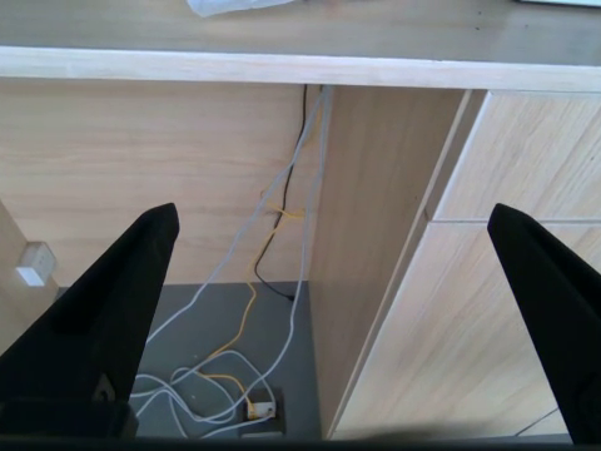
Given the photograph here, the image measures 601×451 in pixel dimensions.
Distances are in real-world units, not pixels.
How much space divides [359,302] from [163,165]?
0.547 meters

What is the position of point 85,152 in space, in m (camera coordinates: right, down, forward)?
(-0.448, -0.152, 0.862)

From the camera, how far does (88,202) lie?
0.964 m

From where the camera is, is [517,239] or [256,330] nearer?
[517,239]

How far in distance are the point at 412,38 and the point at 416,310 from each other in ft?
1.000

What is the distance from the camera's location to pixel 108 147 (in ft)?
2.810

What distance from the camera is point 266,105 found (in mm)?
800

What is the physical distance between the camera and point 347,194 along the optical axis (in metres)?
0.678

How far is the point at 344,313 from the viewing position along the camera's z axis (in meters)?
0.688

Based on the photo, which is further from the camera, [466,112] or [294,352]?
[294,352]

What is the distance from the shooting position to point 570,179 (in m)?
0.353

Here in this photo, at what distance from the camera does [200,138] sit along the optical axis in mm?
849

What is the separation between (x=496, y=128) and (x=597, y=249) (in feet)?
0.872

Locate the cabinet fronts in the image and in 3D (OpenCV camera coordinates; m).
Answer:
[582,150], at (0.227, -0.060, 0.326)

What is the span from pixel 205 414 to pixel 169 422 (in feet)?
0.286

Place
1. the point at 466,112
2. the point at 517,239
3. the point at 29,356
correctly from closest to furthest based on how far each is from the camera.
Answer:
the point at 29,356 < the point at 517,239 < the point at 466,112

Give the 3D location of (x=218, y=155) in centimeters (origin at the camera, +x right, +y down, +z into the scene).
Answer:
(-17.6, -14.7, 88.5)

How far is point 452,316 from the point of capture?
48.9 centimetres
